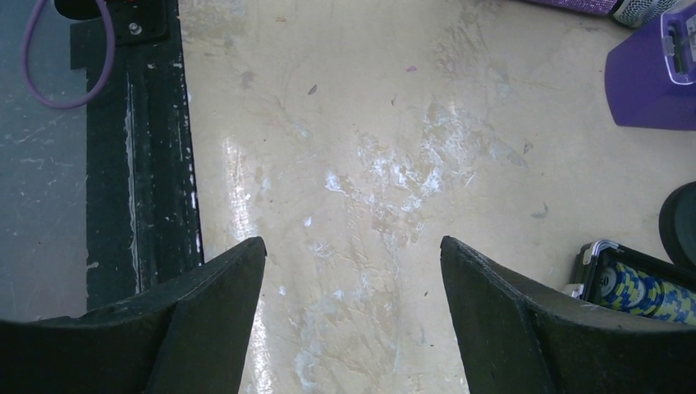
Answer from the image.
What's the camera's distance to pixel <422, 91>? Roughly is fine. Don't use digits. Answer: thirty-nine centimetres
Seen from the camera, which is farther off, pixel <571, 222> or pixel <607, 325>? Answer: pixel <571, 222>
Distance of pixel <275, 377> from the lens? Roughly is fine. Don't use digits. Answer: thirty-two centimetres
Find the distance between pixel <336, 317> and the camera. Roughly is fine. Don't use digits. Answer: thirty-three centimetres
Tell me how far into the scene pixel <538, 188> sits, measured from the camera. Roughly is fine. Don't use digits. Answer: thirty-six centimetres
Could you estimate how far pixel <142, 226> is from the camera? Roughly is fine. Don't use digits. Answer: thirty-six centimetres
